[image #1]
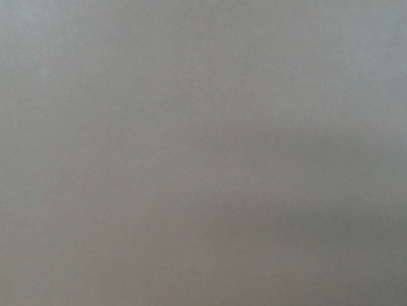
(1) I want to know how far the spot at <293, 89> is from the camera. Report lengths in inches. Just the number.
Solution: 24.0
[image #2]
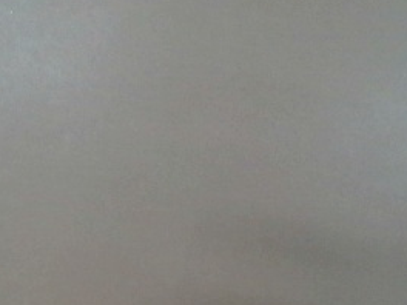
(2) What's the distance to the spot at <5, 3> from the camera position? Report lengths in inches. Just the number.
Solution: 23.4
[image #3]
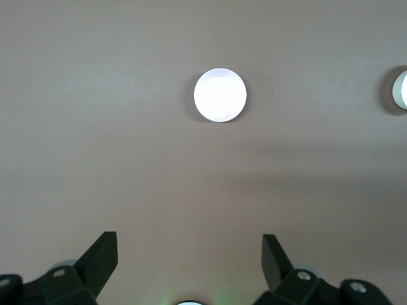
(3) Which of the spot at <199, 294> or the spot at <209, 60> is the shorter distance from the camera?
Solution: spot at <209, 60>
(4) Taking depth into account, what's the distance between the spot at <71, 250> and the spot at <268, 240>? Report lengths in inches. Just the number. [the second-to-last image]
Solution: 8.1
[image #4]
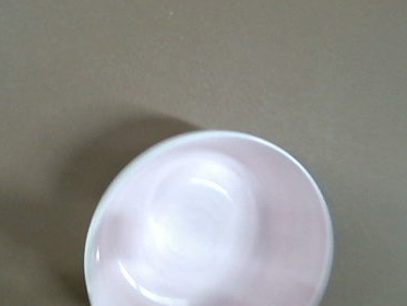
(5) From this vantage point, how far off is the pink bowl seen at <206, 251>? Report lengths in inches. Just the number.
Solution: 8.9
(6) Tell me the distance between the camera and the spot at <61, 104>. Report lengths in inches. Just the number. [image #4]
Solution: 8.4
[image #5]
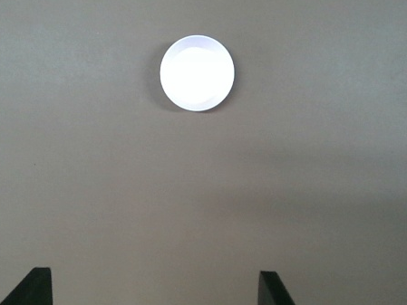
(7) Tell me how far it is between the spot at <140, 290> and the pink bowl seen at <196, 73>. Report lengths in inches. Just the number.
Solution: 16.6
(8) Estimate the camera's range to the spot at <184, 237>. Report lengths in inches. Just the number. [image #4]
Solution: 8.7
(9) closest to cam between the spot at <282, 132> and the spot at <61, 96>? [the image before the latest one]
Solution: spot at <61, 96>
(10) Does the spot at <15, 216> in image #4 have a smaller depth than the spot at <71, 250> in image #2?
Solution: yes
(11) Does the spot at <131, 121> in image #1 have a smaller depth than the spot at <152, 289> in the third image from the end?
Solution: yes
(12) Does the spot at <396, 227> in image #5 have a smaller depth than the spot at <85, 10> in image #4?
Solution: no
